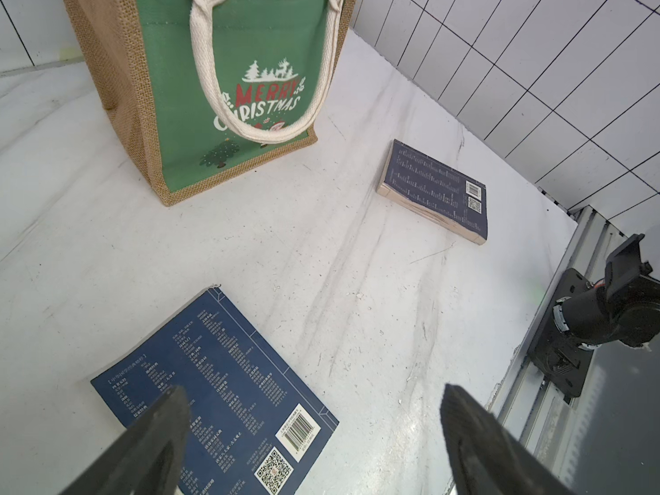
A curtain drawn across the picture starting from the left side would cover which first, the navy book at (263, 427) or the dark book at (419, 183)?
The navy book.

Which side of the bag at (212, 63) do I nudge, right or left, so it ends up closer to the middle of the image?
Left.

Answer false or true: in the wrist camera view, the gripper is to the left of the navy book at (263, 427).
False.

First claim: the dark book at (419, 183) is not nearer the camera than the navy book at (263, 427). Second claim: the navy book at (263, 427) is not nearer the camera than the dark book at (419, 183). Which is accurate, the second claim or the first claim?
The first claim.

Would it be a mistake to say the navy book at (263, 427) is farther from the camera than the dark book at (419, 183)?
Yes.

